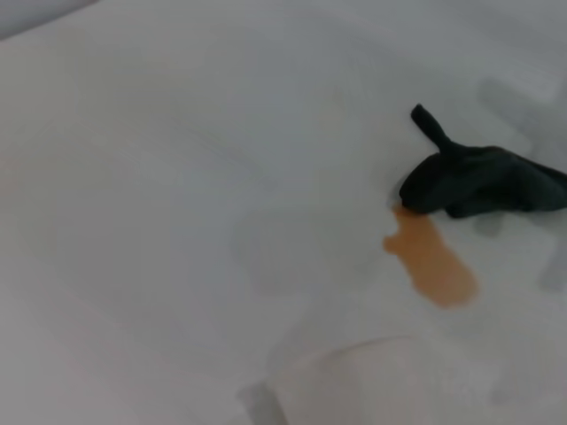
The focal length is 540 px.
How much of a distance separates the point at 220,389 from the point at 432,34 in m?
0.41

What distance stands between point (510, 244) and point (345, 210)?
0.383ft

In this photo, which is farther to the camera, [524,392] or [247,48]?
[247,48]

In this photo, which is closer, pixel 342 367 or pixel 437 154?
pixel 342 367

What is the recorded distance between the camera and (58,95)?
0.38 m

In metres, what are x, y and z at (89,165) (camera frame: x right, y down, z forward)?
(-0.119, -0.032, 0.343)

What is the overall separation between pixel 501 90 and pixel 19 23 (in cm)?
40.4

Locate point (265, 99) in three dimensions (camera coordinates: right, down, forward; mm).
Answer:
(-9, -89, 418)

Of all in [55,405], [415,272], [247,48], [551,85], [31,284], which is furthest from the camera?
[551,85]

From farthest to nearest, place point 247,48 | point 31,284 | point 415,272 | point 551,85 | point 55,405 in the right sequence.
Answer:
point 551,85, point 247,48, point 415,272, point 31,284, point 55,405

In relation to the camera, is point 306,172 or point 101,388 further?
point 306,172

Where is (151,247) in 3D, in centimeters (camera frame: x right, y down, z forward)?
(-7.4, 1.9, 31.5)

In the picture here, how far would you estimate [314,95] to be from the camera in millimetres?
433

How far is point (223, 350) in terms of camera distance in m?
0.28

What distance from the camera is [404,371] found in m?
0.29

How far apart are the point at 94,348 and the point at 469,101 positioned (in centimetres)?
36.4

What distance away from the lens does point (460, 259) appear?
35.6 centimetres

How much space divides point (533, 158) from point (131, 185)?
31.4 centimetres

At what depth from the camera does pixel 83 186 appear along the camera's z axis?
0.33 meters

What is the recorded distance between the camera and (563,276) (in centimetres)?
36.5

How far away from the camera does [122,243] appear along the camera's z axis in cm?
31.2

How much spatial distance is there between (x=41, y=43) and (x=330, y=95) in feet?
0.73

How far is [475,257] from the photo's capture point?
0.36 meters
